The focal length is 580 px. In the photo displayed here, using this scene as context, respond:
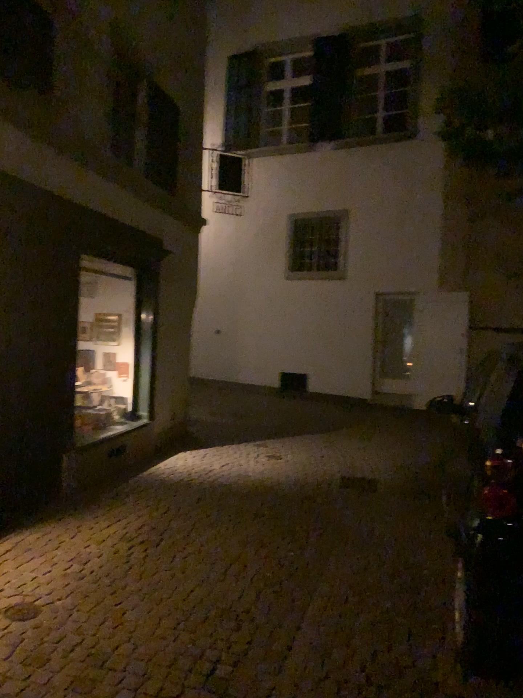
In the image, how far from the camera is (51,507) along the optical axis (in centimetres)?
442

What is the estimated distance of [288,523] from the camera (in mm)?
4500

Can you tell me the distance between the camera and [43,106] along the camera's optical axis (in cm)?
412

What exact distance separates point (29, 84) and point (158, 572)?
3.38m

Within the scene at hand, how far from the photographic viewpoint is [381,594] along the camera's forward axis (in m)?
3.42

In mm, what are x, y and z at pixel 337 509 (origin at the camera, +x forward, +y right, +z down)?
(4848, 645, 1405)

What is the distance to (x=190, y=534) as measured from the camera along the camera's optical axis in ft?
13.7

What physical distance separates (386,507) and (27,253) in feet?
11.4

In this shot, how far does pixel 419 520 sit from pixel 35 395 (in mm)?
3122

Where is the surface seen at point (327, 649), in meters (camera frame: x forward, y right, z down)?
(2.83, 0.32, 1.49)

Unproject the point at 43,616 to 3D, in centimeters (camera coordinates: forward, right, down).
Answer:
(292, -109, 138)

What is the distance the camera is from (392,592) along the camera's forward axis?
11.4 ft

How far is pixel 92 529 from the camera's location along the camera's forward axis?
161 inches

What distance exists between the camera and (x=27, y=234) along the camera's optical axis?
404 centimetres

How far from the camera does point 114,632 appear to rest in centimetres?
283

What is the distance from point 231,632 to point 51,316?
9.06 ft
